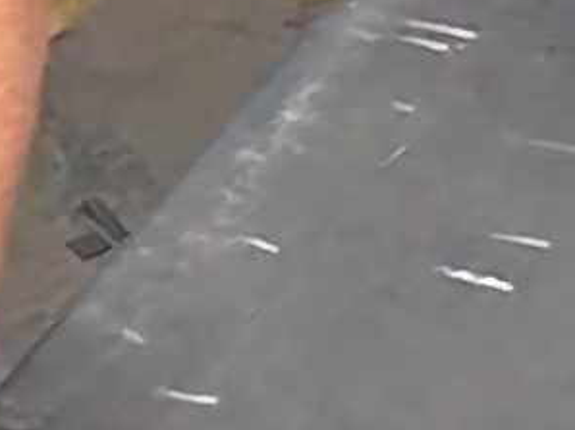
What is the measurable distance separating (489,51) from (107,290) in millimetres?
265

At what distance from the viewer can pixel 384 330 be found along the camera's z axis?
1.468 feet

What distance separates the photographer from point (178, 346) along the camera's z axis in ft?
1.410

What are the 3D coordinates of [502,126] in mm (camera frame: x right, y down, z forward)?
(91, -38, 578)

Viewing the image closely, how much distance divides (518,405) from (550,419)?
0.011 metres

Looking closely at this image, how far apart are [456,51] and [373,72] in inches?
1.89

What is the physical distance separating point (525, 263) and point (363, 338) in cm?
7.3

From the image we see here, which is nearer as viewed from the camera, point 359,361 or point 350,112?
point 359,361

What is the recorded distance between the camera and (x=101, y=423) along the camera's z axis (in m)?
0.406

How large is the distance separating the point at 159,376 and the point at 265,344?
37 millimetres

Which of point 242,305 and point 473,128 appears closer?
point 242,305

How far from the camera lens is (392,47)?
0.627m

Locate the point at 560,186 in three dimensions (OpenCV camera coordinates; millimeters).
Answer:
(106, -11, 529)

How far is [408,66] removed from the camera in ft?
2.047

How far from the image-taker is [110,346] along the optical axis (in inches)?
16.99

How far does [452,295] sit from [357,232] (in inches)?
1.69

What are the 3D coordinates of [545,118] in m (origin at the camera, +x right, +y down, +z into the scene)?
(0.110, -0.041, 0.584)

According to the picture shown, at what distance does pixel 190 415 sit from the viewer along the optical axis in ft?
1.333

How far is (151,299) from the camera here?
1.468 feet

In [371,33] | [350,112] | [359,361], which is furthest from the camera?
[371,33]

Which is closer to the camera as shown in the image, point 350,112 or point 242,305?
point 242,305

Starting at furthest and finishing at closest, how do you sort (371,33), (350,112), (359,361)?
(371,33) → (350,112) → (359,361)

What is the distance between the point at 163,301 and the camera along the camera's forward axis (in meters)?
0.448
